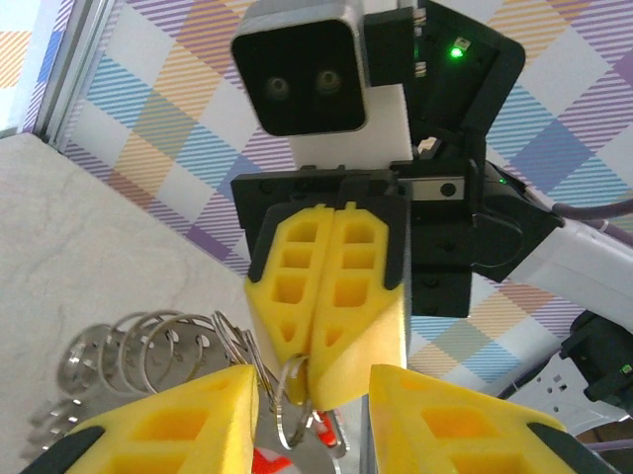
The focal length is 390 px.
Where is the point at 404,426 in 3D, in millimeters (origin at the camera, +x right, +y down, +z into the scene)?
(16, 31, 64)

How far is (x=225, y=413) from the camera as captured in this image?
68mm

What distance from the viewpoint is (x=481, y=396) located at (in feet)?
0.24

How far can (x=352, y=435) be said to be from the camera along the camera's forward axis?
596 millimetres

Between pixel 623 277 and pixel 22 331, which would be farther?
pixel 22 331

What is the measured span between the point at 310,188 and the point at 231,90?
52.2 centimetres

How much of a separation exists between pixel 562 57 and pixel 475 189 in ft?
1.73

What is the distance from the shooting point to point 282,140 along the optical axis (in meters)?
0.65

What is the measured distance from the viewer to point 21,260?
46.6 cm

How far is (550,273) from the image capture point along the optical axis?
0.882 feet

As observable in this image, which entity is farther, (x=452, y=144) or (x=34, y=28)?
(x=34, y=28)

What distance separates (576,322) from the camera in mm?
394

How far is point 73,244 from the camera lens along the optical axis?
527 mm

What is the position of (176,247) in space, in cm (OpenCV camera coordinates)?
(-22.5, 1.5, 65.0)

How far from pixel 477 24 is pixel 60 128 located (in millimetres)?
712

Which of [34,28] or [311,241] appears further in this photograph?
[34,28]
